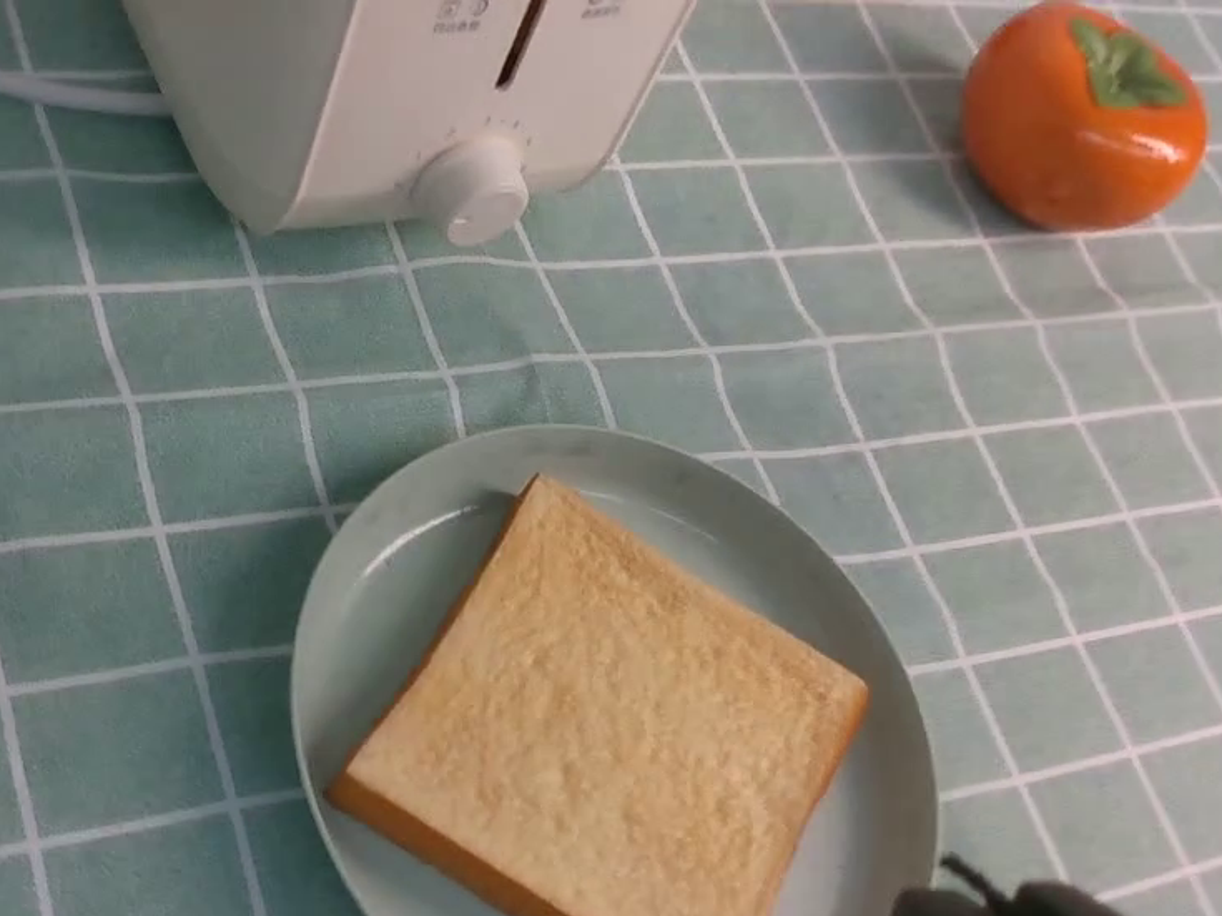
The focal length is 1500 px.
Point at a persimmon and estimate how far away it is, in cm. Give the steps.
Position in the image: (1084, 113)
Endpoints: (978, 54), (1176, 194)
Size in pixels = √((1176 − 978)² + (194 − 54)²) = 242 px
True size ≈ 8.6 cm
Depth = focal length × true size / size in pixels = 1500 × 8.6 / 242 = 53.3 cm
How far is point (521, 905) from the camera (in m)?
0.354
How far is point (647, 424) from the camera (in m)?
0.456
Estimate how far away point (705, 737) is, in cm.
37.7
